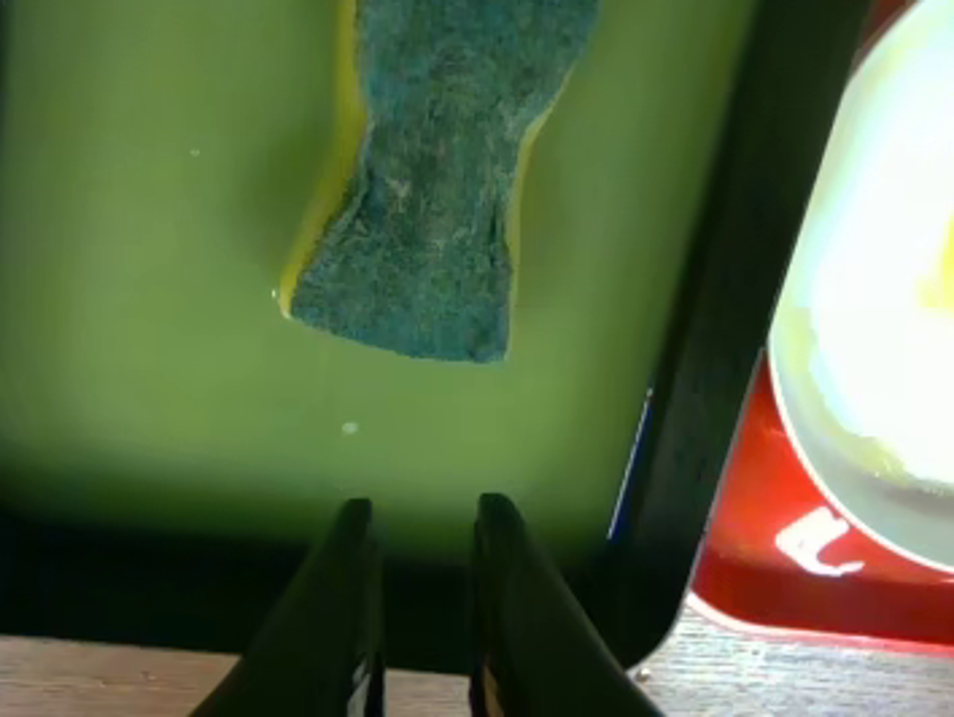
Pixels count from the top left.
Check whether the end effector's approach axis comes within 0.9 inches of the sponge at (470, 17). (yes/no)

No

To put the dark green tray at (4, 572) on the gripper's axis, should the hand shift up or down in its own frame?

Down

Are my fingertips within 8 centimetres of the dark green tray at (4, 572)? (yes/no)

No

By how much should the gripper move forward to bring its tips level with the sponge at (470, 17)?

4.4 inches

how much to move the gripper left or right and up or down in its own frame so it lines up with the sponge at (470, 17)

Right: 0.3 inches, up: 1.3 inches

